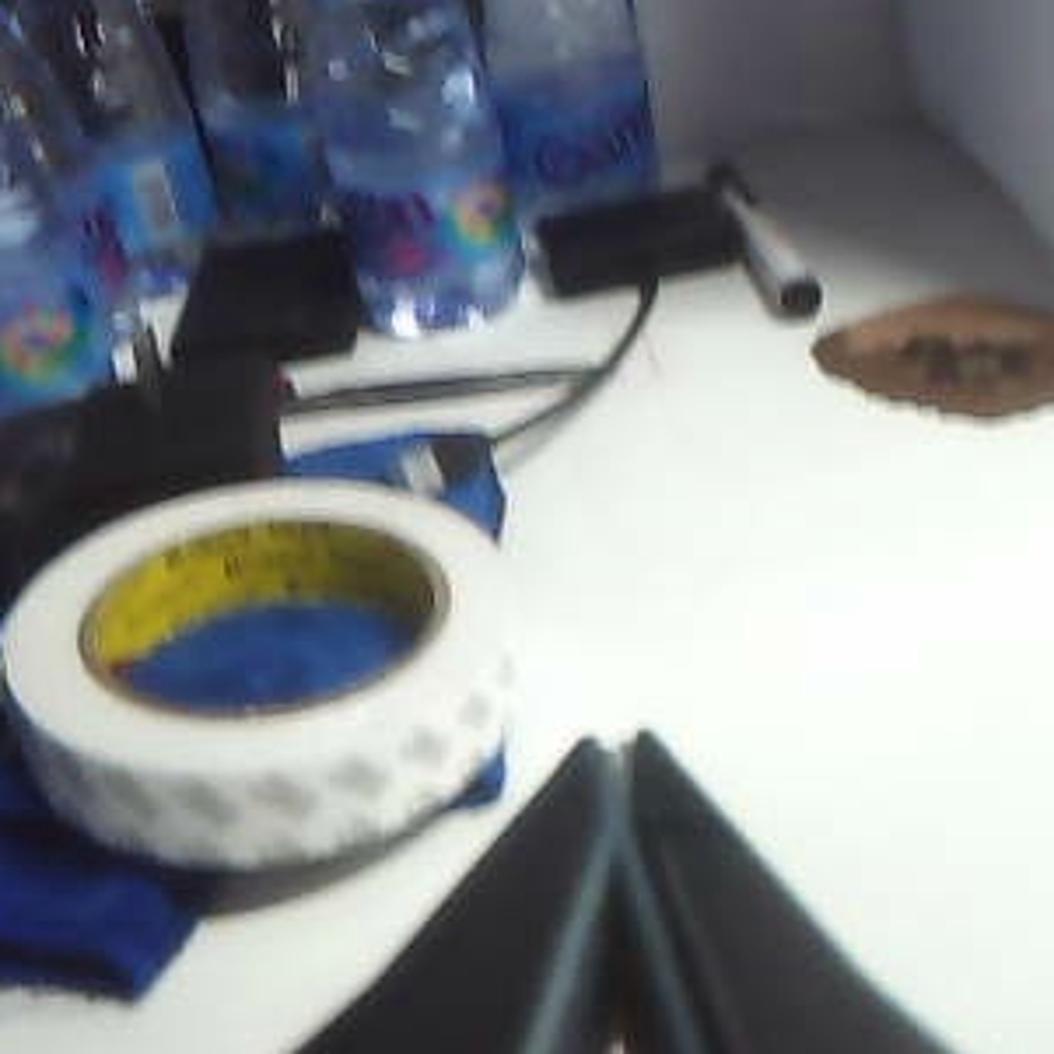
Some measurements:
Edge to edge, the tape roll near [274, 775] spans 11.1 centimetres.
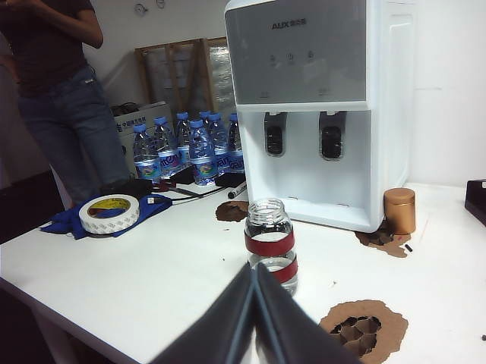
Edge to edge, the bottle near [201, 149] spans 6.0 centimetres.
